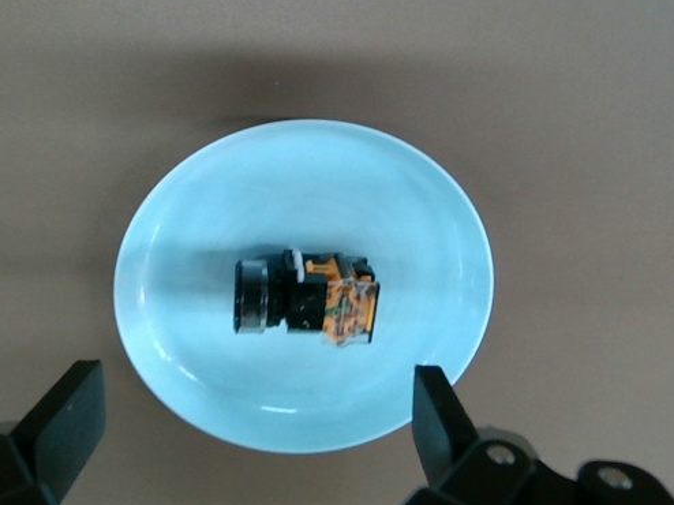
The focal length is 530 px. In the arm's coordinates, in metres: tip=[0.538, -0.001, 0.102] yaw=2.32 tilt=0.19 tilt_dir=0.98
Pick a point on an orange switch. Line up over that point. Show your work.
Orange switch: pixel (304, 299)
Where the gripper would land: (264, 243)
Gap right in the image ≈ 0.018 m
Gap up in the image ≈ -0.015 m
Image right, in the arm's axes = (cos(yaw), sin(yaw)) = (cos(2.32), sin(2.32)) = (-0.681, 0.732)
Image up, in the arm's axes = (-sin(yaw), cos(yaw)) = (-0.732, -0.681)
Move = gap right × image right + gap up × image up = 0.018 × (-0.681, 0.732) + (-0.015) × (-0.732, -0.681) = (-0.001, 0.023) m
Target = tip + move = (0.538, -0.001) + (-0.001, 0.023) = (0.537, 0.022) m
Length of the move = √((-0.001)² + 0.023²) = 0.023 m
Already lined up (within 0.02 m)? 0.023 ≥ 0.02, so no
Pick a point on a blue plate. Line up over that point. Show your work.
Blue plate: pixel (199, 223)
Where the gripper would land: (264, 243)
Gap right in the image ≈ -0.031 m
Gap up in the image ≈ 0.012 m
Image right, in the arm's axes = (cos(yaw), sin(yaw)) = (cos(2.32), sin(2.32)) = (-0.681, 0.732)
Image up, in the arm's axes = (-sin(yaw), cos(yaw)) = (-0.732, -0.681)
Move = gap right × image right + gap up × image up = -0.031 × (-0.681, 0.732) + 0.012 × (-0.732, -0.681) = (0.012, -0.031) m
Target = tip + move = (0.538, -0.001) + (0.012, -0.031) = (0.550, -0.032) m
Length of the move = √(0.012² + (-0.031)²) = 0.033 m
Already lined up (within 0.02 m)? 0.033 ≥ 0.02, so no
